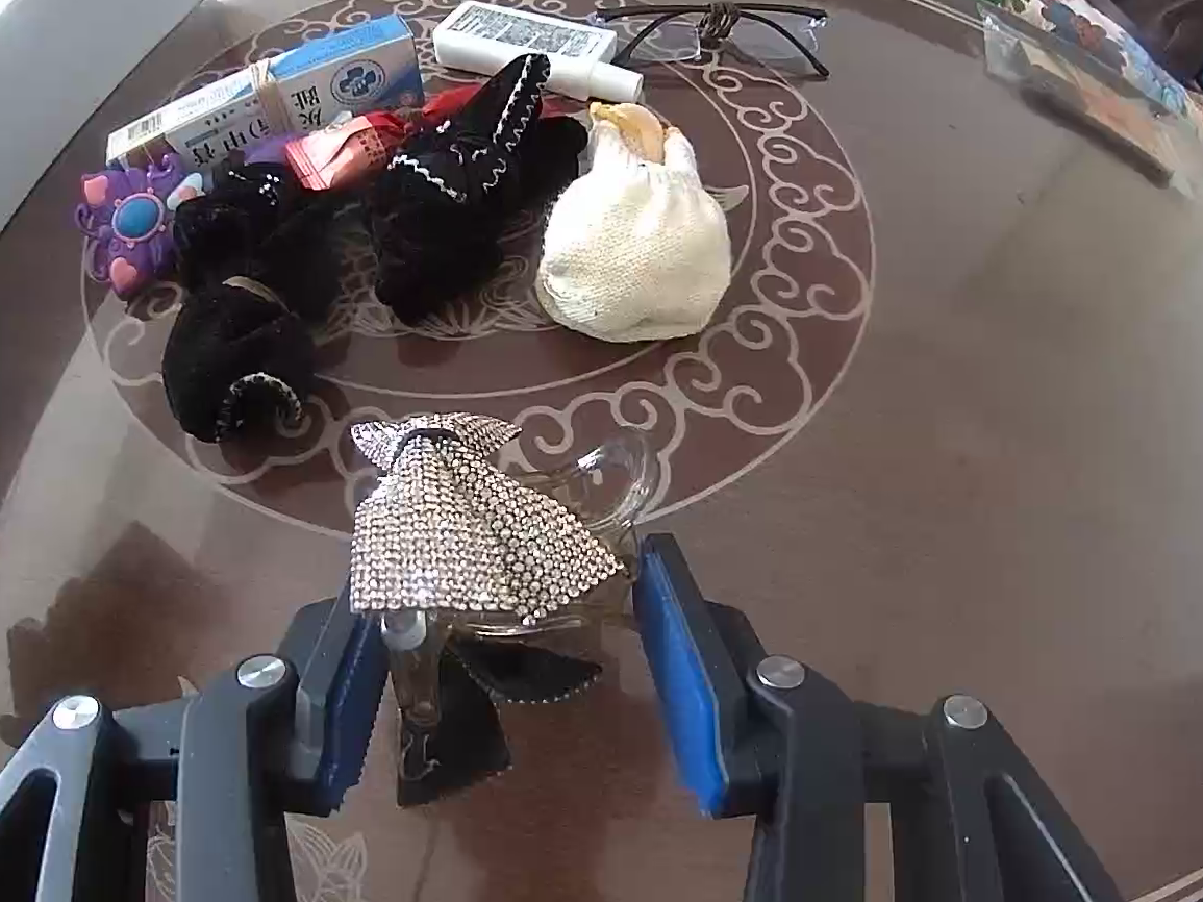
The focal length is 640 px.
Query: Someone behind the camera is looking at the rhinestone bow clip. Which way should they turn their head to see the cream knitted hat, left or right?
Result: Right
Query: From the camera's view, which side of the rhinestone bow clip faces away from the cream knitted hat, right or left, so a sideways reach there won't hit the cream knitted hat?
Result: Left
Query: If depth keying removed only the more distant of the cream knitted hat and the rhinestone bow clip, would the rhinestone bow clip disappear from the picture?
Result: No
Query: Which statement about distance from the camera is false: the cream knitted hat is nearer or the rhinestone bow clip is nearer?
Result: The cream knitted hat is nearer
